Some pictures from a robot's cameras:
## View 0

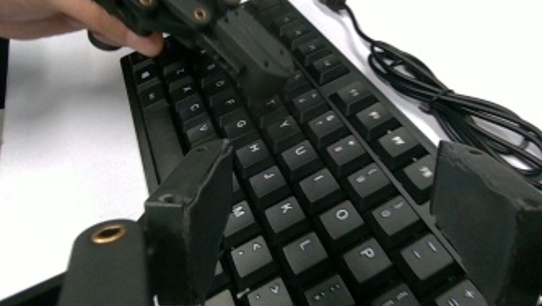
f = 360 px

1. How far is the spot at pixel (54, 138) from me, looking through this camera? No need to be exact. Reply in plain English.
The spot at pixel (54, 138) appears at a camera distance of 246 mm.
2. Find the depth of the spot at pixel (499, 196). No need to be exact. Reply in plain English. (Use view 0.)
The camera's distance to the spot at pixel (499, 196) comes out to 68 mm.
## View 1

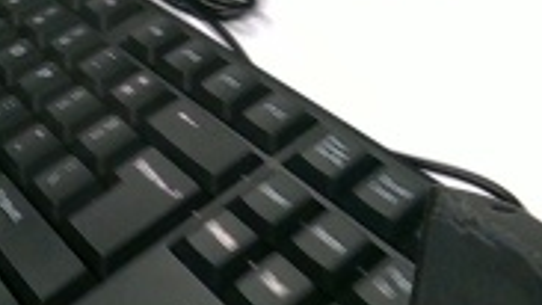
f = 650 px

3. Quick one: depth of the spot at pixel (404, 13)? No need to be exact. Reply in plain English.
The spot at pixel (404, 13) sits 265 mm from the camera.
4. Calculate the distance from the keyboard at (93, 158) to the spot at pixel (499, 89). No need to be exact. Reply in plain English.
As the crow flies, the keyboard at (93, 158) to the spot at pixel (499, 89) is 136 mm.
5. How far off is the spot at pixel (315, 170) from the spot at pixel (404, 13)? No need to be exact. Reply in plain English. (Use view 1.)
Taking depth into account, the spot at pixel (404, 13) and the spot at pixel (315, 170) are 109 mm apart.
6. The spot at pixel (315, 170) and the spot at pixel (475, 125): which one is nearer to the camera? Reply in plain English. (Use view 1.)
Of the spot at pixel (315, 170) and the spot at pixel (475, 125), the camera is closer to the spot at pixel (315, 170).
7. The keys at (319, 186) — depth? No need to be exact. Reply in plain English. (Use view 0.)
The keys at (319, 186) are at a depth of 153 mm.
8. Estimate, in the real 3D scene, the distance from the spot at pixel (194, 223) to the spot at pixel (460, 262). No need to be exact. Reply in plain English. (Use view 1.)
The real-world distance between the spot at pixel (194, 223) and the spot at pixel (460, 262) is approximately 94 mm.
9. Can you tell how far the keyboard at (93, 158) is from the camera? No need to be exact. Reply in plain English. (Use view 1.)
Along the camera's viewing axis, the keyboard at (93, 158) is 183 mm out.
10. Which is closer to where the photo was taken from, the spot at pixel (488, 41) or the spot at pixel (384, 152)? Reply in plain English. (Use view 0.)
Between the spot at pixel (384, 152) and the spot at pixel (488, 41), the nearer to the camera turns out to be the spot at pixel (384, 152).
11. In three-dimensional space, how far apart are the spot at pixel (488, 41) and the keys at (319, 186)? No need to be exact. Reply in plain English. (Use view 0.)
Between the spot at pixel (488, 41) and the keys at (319, 186), the distance is 156 mm.
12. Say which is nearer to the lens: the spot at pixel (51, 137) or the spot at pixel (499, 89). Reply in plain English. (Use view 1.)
Of the spot at pixel (51, 137) and the spot at pixel (499, 89), the shallower in depth is the spot at pixel (51, 137).
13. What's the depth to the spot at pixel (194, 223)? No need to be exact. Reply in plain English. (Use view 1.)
Looking through the camera, the spot at pixel (194, 223) is about 169 mm away.
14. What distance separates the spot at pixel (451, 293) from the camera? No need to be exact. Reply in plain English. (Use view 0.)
From the look of it, the spot at pixel (451, 293) is 116 mm from the camera.
